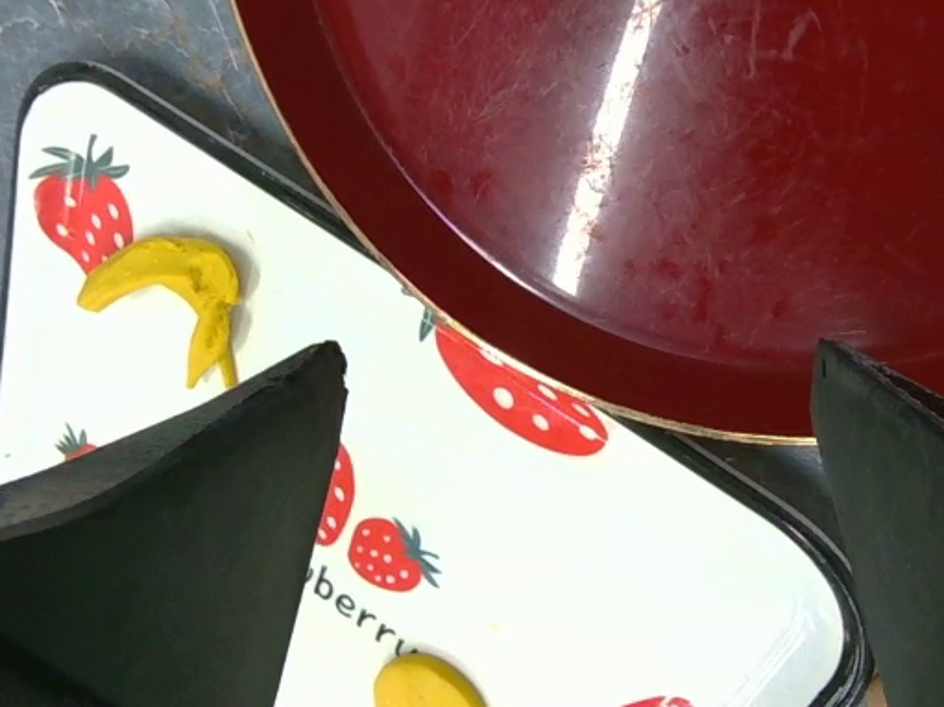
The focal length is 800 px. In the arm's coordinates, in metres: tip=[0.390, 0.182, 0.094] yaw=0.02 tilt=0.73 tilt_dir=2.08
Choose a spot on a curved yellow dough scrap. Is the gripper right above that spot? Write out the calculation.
Curved yellow dough scrap: at (176, 263)
Going straight down, the gripper lands at: (695, 261)
Offset right in the image ≈ -0.193 m
Offset up in the image ≈ -0.016 m
Image right, in the arm's axes = (cos(yaw), sin(yaw)) = (cos(0.02), sin(0.02)) = (1.000, 0.020)
Image up, in the arm's axes = (-sin(yaw), cos(yaw)) = (-0.020, 1.000)
Move = offset right × image right + offset up × image up = -0.193 × (1.000, 0.020) + (-0.016) × (-0.020, 1.000) = (-0.193, -0.020) m
Target = tip + move = (0.390, 0.182) + (-0.193, -0.020) = (0.197, 0.162) m
Distance to move = √((-0.193)² + (-0.020)²) = 0.194 m
Lined up (within 0.02 m)? 0.194 ≥ 0.02, so no
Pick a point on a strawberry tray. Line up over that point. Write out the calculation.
Strawberry tray: at (551, 549)
Going straight down, the gripper lands at: (695, 261)
Offset right in the image ≈ -0.048 m
Offset up in the image ≈ -0.107 m
Image right, in the arm's axes = (cos(yaw), sin(yaw)) = (cos(0.02), sin(0.02)) = (1.000, 0.020)
Image up, in the arm's axes = (-sin(yaw), cos(yaw)) = (-0.020, 1.000)
Move = offset right × image right + offset up × image up = -0.048 × (1.000, 0.020) + (-0.107) × (-0.020, 1.000) = (-0.046, -0.108) m
Target = tip + move = (0.390, 0.182) + (-0.046, -0.108) = (0.344, 0.074) m
Distance to move = √((-0.046)² + (-0.108)²) = 0.117 m
Already lined up (within 0.02 m)? 0.117 ≥ 0.02, so no
